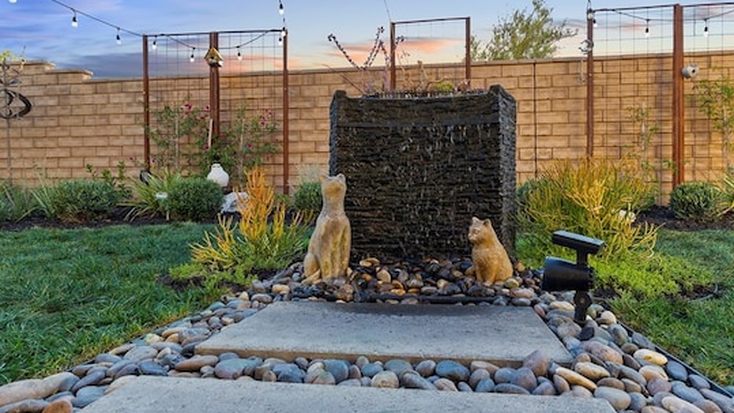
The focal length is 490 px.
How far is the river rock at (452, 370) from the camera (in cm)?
169.8
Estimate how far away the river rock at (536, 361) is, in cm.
171.7
